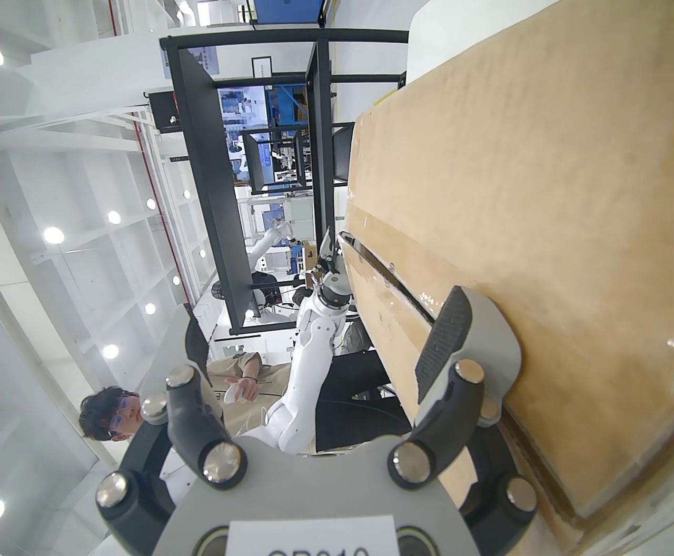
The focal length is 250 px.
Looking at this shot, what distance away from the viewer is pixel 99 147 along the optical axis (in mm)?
3106

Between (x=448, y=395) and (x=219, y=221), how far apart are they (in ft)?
2.40

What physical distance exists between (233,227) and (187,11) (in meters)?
5.26

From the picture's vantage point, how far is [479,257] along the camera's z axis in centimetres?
9.6

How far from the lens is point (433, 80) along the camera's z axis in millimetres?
116

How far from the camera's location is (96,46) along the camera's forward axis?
2.04 meters

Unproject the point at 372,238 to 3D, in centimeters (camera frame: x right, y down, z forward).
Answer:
(3.3, -3.0, 21.3)

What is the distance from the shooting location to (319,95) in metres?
0.60

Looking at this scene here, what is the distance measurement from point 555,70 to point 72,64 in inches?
145.57

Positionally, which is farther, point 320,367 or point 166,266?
point 166,266

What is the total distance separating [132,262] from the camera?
3.74m

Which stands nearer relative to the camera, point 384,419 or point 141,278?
point 384,419

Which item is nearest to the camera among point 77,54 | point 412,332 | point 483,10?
point 412,332

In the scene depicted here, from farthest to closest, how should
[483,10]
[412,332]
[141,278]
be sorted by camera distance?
1. [141,278]
2. [483,10]
3. [412,332]

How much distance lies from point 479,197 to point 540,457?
0.282 feet

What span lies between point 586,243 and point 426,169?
3.37 inches

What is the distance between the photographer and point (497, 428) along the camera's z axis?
75 millimetres

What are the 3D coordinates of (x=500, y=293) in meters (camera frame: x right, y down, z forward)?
(0.058, 0.006, 0.087)

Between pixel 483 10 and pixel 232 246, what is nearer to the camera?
pixel 483 10

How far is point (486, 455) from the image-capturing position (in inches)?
2.77

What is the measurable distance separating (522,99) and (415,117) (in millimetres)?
74

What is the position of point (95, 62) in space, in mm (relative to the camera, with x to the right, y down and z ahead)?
(-2191, -1973, 2084)

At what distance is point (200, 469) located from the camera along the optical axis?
0.186ft
